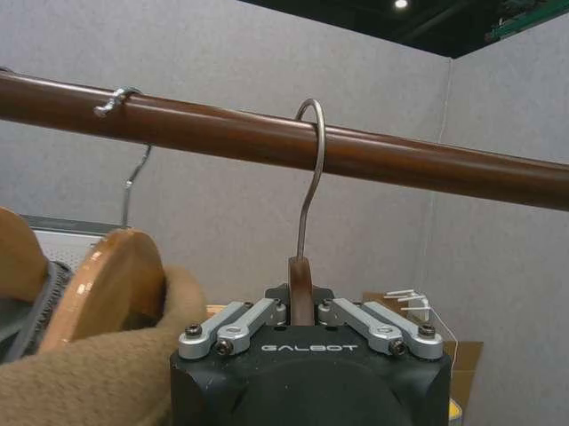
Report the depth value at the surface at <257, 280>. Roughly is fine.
Approx. 39 inches.
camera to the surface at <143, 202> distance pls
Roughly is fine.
Approx. 35 inches.
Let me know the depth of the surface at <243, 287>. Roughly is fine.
Approx. 38 inches.
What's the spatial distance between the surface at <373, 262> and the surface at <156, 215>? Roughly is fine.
Approx. 25 inches.
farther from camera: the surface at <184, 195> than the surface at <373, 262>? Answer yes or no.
No.
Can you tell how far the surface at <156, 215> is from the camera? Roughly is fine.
Approx. 35 inches.
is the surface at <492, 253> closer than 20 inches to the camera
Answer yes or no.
No.
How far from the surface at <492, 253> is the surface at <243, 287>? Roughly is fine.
Approx. 26 inches.
